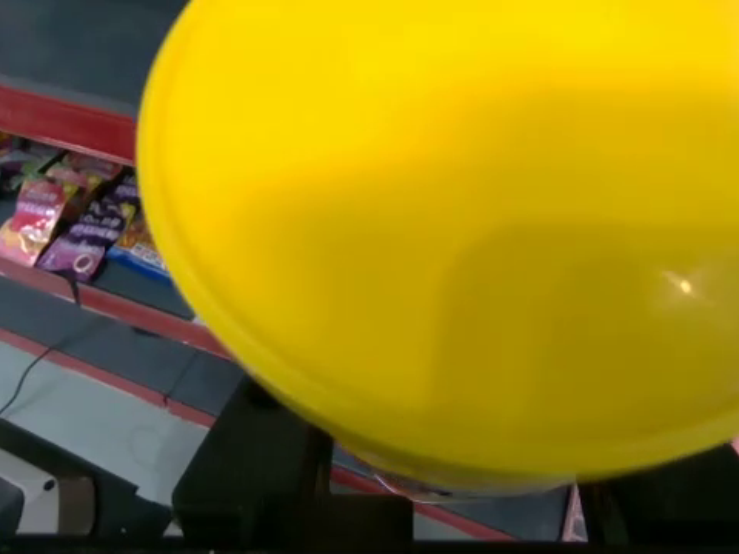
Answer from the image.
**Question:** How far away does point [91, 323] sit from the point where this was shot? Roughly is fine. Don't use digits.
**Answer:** one hundred twenty-nine centimetres

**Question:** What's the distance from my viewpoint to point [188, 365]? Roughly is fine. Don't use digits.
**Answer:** one hundred twenty centimetres

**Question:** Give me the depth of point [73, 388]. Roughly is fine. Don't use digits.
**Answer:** one hundred twenty-nine centimetres

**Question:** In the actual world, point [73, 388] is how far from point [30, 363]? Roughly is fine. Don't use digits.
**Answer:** fourteen centimetres

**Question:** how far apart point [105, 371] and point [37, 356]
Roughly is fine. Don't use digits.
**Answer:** twenty-one centimetres

